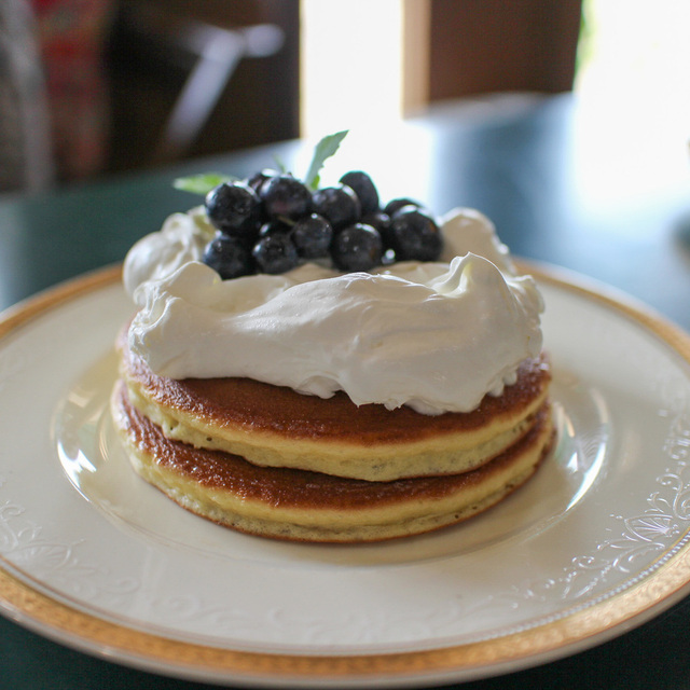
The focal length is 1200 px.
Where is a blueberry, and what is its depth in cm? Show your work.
Pixel: (232, 207)
Opposite edges: (206, 208), (260, 206)
Apparent span = sqrt((260 - 206)**2 + (208 - 206)**2) = 54 px
Real span ~ 1.6 cm
Depth = focal length * real span / apparent span = 1200 * 1.6 / 54 = 35.6 cm
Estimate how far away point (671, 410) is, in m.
0.372
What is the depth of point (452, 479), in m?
0.333
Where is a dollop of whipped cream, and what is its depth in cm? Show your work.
Pixel: (341, 319)
Opposite edges: (140, 309), (538, 329)
Apparent span = sqrt((538 - 140)**2 + (329 - 309)**2) = 399 px
Real span ~ 10.9 cm
Depth = focal length * real span / apparent span = 1200 * 10.9 / 399 = 32.8 cm
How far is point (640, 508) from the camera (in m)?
0.326
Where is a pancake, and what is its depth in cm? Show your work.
Pixel: (319, 491)
Opposite edges: (135, 468), (516, 487)
Apparent span = sqrt((516 - 135)**2 + (487 - 468)**2) = 381 px
Real span ~ 10.5 cm
Depth = focal length * real span / apparent span = 1200 * 10.5 / 381 = 33.1 cm
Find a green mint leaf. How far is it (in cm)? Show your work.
Pixel: (202, 182)
Opposite edges: (173, 185), (236, 178)
Apparent span = sqrt((236 - 173)**2 + (185 - 178)**2) = 63 px
Real span ~ 2.0 cm
Depth = focal length * real span / apparent span = 1200 * 2.0 / 63 = 38.1 cm
